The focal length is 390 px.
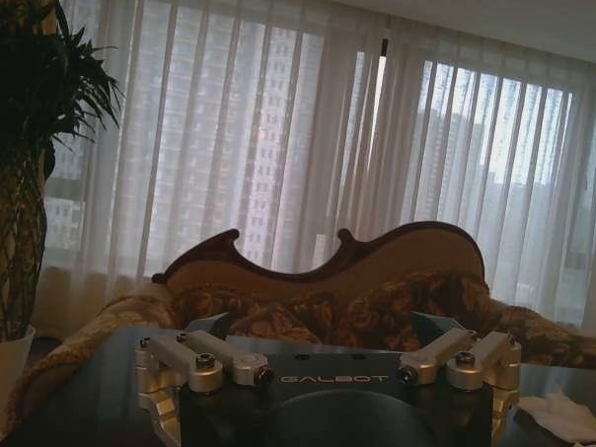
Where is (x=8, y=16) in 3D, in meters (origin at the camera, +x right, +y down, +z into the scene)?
(-1.100, -0.788, 1.491)

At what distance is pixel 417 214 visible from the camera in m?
2.646

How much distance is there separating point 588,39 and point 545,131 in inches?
26.76

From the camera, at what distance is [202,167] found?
2.406 metres

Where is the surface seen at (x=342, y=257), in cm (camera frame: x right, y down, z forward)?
(22.8, 17.0, 196.7)

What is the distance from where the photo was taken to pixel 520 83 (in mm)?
2713

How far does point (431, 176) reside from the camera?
104.63 inches

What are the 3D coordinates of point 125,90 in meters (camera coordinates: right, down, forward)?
(-1.028, -0.797, 2.331)

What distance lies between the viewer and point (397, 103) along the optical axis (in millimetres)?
2604

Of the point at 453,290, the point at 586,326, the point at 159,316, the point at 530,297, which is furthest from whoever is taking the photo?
the point at 530,297

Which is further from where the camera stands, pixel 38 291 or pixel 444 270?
pixel 38 291

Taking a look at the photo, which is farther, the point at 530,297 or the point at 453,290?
the point at 530,297

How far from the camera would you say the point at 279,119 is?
8.079 feet

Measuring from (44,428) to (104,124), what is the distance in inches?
81.75

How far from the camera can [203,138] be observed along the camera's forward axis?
2.398m

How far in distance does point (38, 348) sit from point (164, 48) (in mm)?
1940

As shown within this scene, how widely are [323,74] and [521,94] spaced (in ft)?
4.703

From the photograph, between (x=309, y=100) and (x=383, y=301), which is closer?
(x=383, y=301)

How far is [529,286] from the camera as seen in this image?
109.81 inches

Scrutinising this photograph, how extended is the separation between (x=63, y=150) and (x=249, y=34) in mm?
1317

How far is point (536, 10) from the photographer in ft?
6.579

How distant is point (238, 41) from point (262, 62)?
191 millimetres

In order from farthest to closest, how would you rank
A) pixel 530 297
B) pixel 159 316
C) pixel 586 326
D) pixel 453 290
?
pixel 530 297 → pixel 586 326 → pixel 453 290 → pixel 159 316
